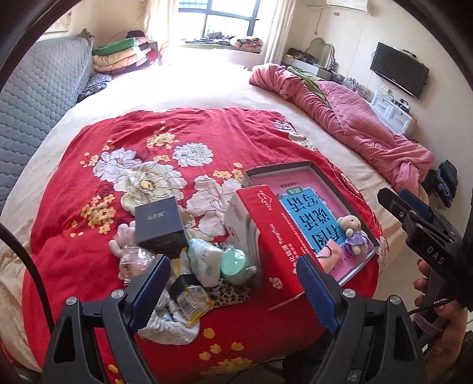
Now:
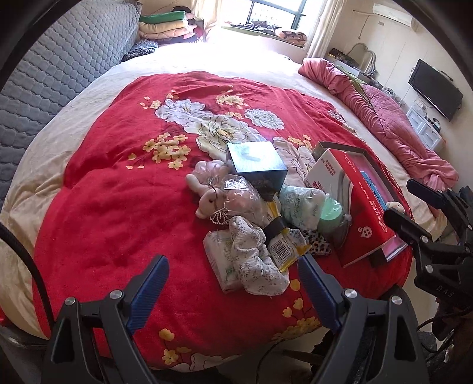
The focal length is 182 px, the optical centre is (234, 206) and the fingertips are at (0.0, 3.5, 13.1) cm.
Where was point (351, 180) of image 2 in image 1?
[257, 226]
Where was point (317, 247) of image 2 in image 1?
[227, 298]
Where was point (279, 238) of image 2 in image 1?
[183, 295]
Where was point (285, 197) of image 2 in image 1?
[190, 253]
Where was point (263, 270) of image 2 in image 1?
[163, 327]
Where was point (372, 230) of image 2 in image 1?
[282, 281]
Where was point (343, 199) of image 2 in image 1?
[252, 247]
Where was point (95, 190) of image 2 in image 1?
[51, 259]
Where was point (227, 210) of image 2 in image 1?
[128, 280]
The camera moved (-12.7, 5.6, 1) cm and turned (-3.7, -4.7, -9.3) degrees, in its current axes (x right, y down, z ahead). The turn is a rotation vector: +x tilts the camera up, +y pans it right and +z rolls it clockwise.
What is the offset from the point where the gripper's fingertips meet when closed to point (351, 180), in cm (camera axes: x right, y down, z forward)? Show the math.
In image 1: (257, 226)
Lens distortion: too large to triangulate
Estimated depth ~ 22.9 cm
Right of the camera ~ 17.4 cm
Down from the camera ~ -3.8 cm
From the fingertips = (right, down, depth) - fingertips = (17.4, -3.8, 22.9) - (0.0, 3.5, 13.1) = (17.4, -7.3, 9.8) cm
Would the fingertips close on that exact spot? no
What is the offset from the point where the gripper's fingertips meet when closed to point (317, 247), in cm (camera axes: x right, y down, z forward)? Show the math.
In image 1: (227, 298)
Lens distortion: too large to triangulate
Estimated depth ~ 23.5 cm
Right of the camera ~ 11.8 cm
Down from the camera ~ 5.8 cm
From the fingertips = (right, down, depth) - fingertips = (11.8, 5.8, 23.5) - (0.0, 3.5, 13.1) = (11.8, 2.3, 10.4) cm
Would the fingertips close on that exact spot? no
